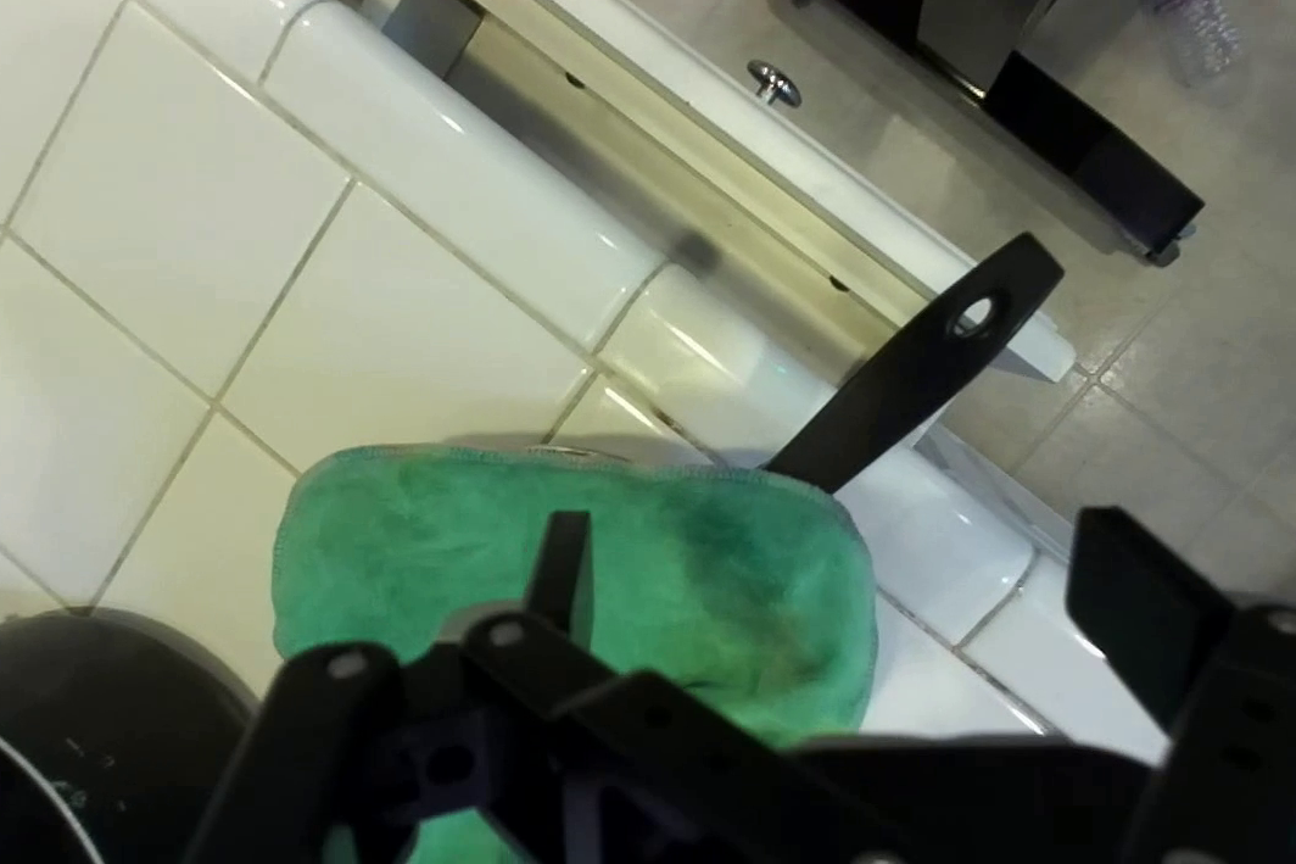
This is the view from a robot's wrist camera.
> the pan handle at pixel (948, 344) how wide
0.9 inches
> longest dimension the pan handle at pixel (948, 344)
3.5 inches
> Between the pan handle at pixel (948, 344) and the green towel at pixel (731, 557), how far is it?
3.2 inches
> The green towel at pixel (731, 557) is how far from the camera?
9.8 inches
